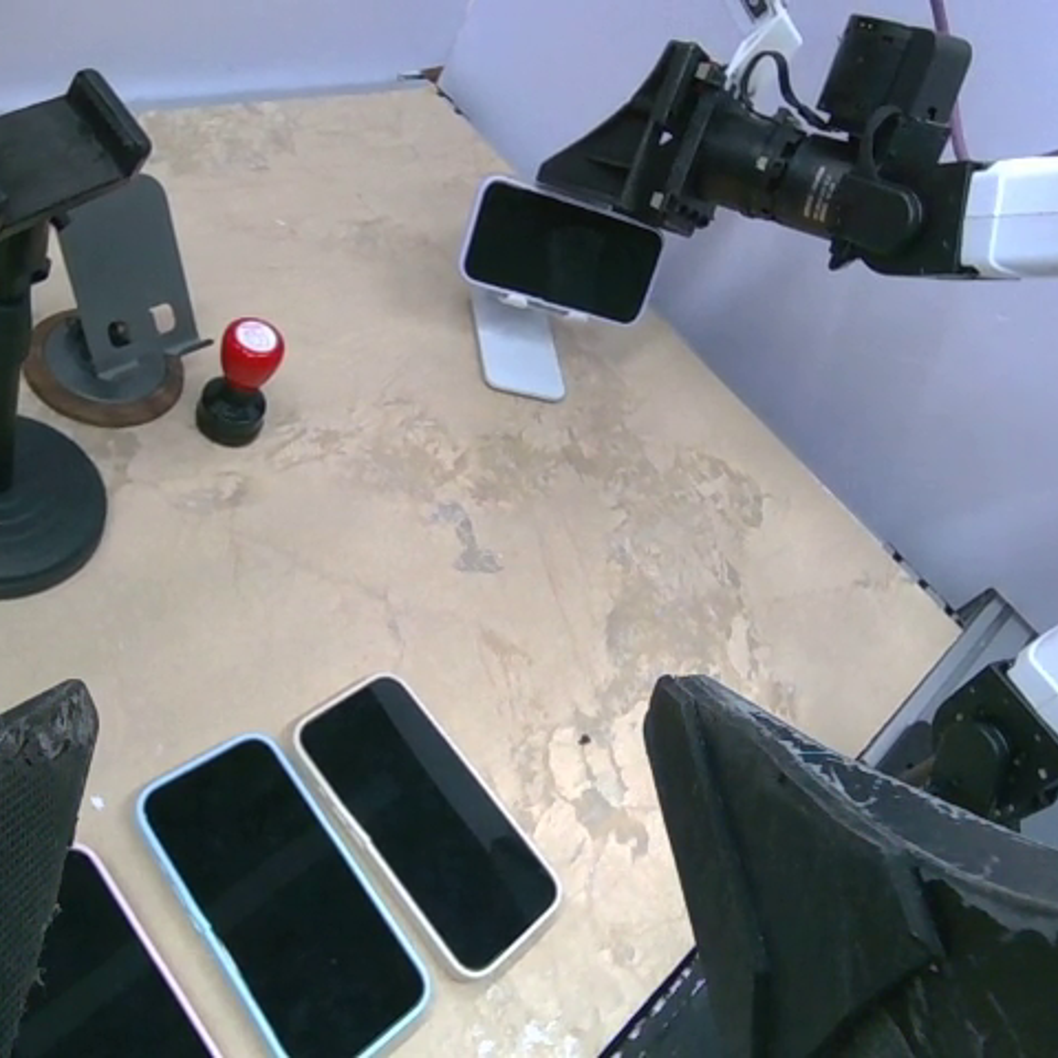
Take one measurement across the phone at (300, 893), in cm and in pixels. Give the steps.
True span ≈ 7.3 cm
Edges: (213, 950), (352, 860)
Span in pixels = √((352 − 213)² + (950 − 860)²) = 166 px
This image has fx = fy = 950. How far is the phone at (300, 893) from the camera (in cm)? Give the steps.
Distance = focal length × true span / span in pixels = 950 × 7.3 / 166 = 41.8 cm
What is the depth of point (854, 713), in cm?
65.0
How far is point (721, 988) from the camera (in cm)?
12.4
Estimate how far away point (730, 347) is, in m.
0.873
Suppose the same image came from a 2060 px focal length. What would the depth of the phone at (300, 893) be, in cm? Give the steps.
Distance = focal length × true span / span in pixels = 2060 × 7.3 / 166 = 90.6 cm
